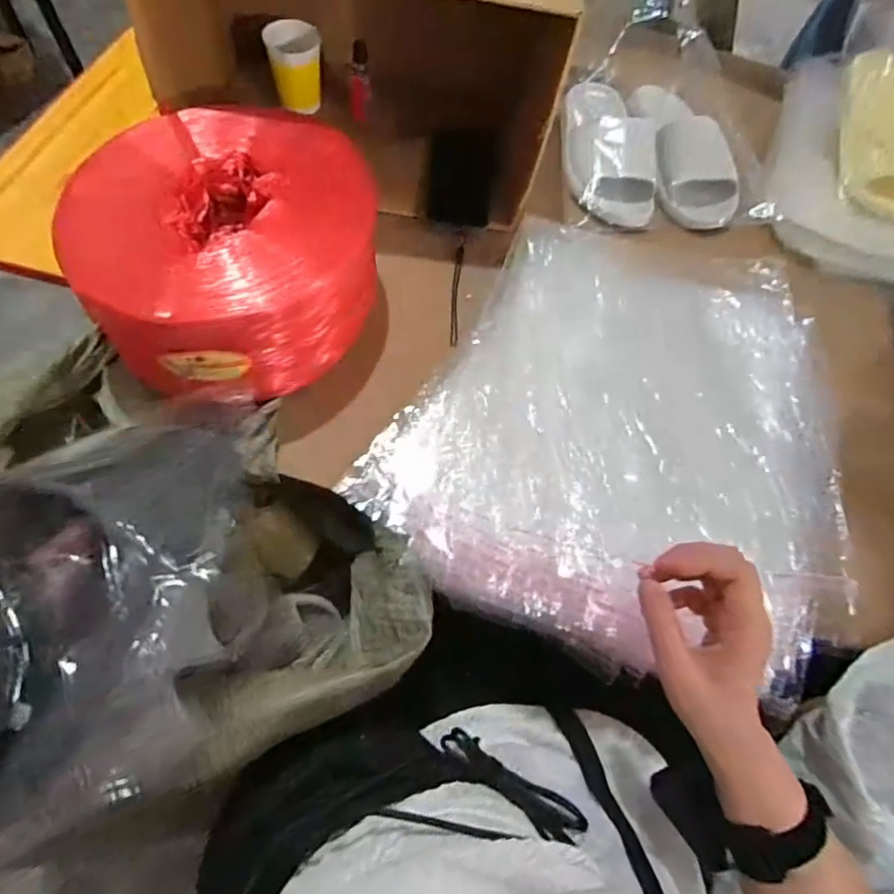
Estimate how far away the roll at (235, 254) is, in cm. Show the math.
Edges: (54, 252), (376, 252)
Physical size ≈ 31.4 cm
Apparent size = 376 - 54 = 322 px
Focal length ≈ 560 px
Distance = focal length · physical size / apparent size = 560 · 31.4 / 322 = 54.6 cm
